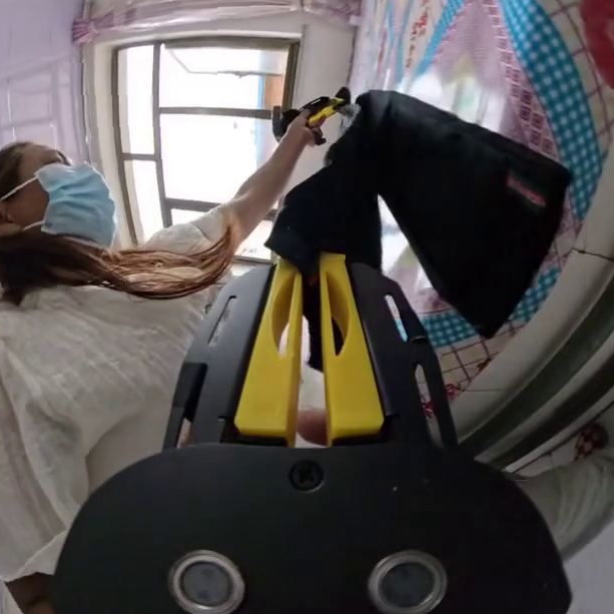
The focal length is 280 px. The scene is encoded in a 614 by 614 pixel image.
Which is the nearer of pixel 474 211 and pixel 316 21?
pixel 474 211

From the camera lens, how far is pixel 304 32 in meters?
1.22

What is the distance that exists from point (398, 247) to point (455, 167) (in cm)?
15.1

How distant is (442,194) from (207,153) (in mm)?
2384

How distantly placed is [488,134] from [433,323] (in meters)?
0.18

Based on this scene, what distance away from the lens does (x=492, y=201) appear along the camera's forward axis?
16.5 cm

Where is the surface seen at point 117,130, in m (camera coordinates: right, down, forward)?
(-1.721, -1.490, 1.887)

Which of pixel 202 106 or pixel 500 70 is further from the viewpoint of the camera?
pixel 202 106

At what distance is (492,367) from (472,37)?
1.081 feet

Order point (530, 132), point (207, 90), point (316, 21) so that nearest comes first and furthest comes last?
point (530, 132) → point (316, 21) → point (207, 90)

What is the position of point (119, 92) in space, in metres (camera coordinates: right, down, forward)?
(-1.657, -1.758, 1.678)

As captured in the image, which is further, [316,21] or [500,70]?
[316,21]

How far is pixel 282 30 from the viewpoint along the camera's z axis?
122.6 centimetres

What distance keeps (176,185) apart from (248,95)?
104.9 centimetres

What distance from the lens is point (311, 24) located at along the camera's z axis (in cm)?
117.4

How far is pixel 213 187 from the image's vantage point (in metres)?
2.27

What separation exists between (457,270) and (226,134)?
7.596 feet

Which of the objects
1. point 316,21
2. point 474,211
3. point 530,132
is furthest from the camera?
point 316,21

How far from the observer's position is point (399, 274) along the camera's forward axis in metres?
0.34

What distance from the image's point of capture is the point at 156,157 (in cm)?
207.4

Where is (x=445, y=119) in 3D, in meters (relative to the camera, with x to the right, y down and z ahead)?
(0.135, -0.176, 0.215)

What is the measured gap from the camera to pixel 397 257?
1.143ft

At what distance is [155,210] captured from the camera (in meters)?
2.45
